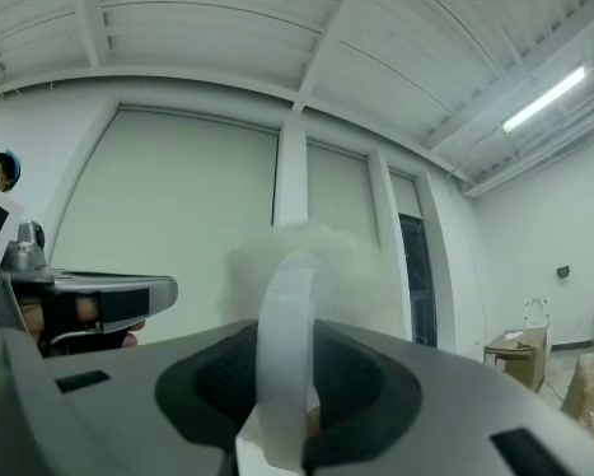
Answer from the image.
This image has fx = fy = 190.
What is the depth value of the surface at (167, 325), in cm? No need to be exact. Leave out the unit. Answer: 98
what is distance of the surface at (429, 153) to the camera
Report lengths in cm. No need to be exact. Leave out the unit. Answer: 194
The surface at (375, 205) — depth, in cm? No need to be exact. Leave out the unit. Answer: 181
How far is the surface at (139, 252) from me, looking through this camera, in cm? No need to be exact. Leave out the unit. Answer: 102
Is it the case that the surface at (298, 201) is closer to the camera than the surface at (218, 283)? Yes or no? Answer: No.
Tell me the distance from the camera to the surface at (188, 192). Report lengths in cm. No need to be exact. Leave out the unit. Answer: 124
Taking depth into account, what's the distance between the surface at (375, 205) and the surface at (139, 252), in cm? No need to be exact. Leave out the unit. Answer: 199
